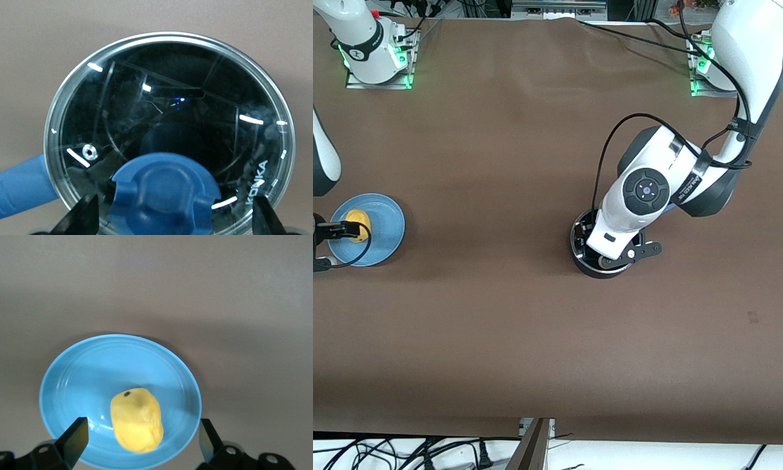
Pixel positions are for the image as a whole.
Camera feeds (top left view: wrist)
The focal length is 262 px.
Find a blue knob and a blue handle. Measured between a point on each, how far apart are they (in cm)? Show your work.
Blue knob: at (164, 199), depth ≈ 14.6 cm
Blue handle: at (9, 190), depth ≈ 19.0 cm
Gap in the image plane ≈ 11.9 cm
Depth gap = 19.0 - 14.6 = 4.4 cm
Distance = sqrt(gap in the image plane^2 + depth gap^2) = sqrt(11.9^2 + 4.4^2) = 12.7 cm
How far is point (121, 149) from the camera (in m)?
0.179
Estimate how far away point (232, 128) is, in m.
0.182
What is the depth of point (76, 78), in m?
0.164
